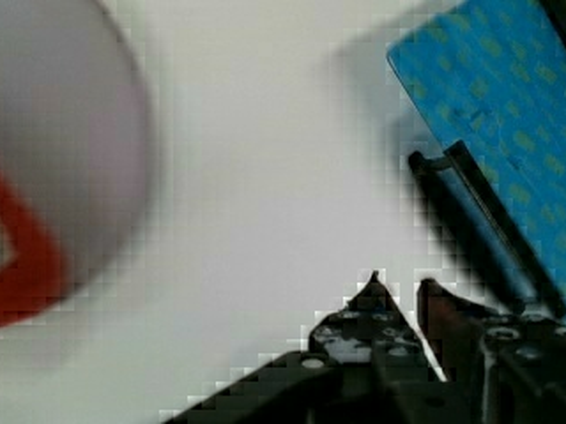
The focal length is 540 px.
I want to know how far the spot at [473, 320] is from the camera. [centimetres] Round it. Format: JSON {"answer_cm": 13}
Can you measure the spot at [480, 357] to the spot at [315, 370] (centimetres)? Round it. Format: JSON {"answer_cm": 4}
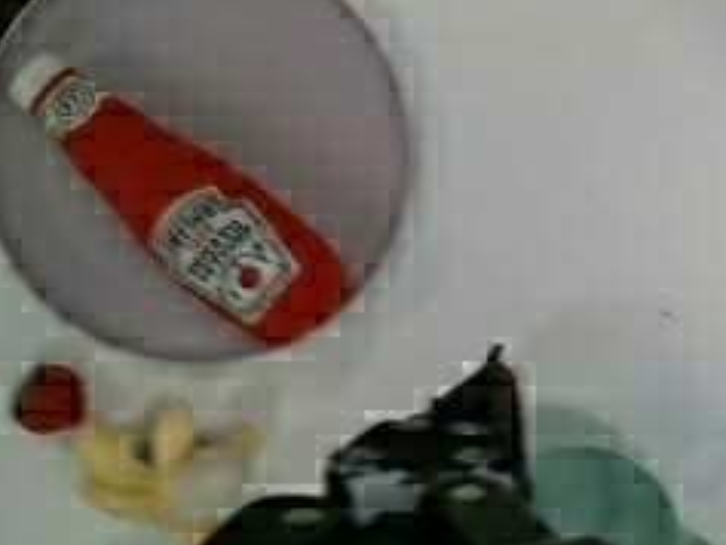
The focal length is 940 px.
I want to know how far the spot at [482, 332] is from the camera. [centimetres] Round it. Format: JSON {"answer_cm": 58}
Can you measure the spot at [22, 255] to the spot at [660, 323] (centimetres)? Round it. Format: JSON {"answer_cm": 39}
